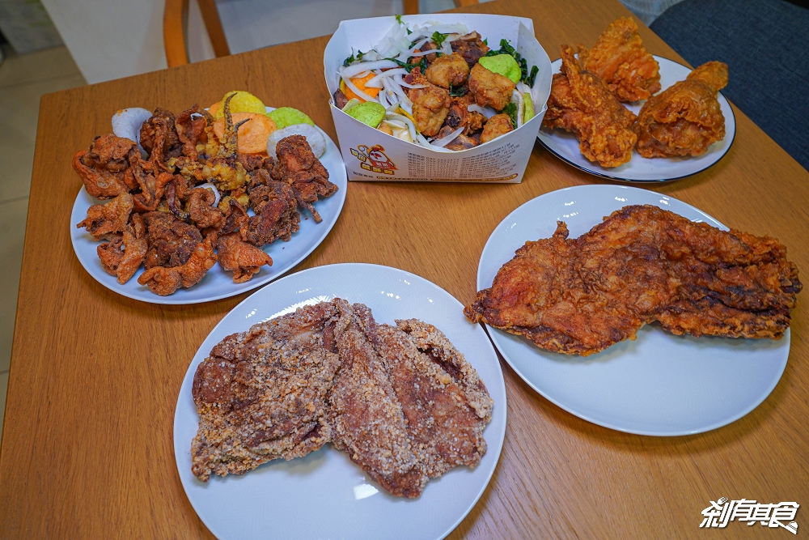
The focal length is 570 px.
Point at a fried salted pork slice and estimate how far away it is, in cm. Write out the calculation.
Pixel: (641, 283)
Endpoints: (479, 293), (797, 274)
Size in pixels = sqrt((797 - 479)^2 + (293 - 274)^2) = 319 px
Actual size: about 23.3 cm
Depth = focal length * actual size / size in pixels = 570 * 23.3 / 319 = 41.6 cm
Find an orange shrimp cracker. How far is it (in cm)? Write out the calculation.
Pixel: (248, 131)
Endpoints: (213, 126), (274, 130)
Size in pixels = sqrt((274 - 213)^2 + (130 - 126)^2) = 61 px
Actual size: about 5.5 cm
Depth = focal length * actual size / size in pixels = 570 * 5.5 / 61 = 51.4 cm
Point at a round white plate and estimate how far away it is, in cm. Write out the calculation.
Pixel: (637, 365)
Endpoints: (499, 224), (732, 421)
Size in pixels = sqrt((732 - 499)^2 + (421 - 224)^2) = 305 px
Actual size: about 21.8 cm
Depth = focal length * actual size / size in pixels = 570 * 21.8 / 305 = 40.7 cm
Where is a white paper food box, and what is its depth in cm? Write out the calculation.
Pixel: (420, 159)
Endpoints: (332, 116), (546, 100)
Size in pixels = sqrt((546 - 332)^2 + (116 - 100)^2) = 215 px
Actual size: about 18.8 cm
Depth = focal length * actual size / size in pixels = 570 * 18.8 / 215 = 49.8 cm
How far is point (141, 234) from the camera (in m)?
0.458
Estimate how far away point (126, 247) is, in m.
0.445
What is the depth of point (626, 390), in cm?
40.0
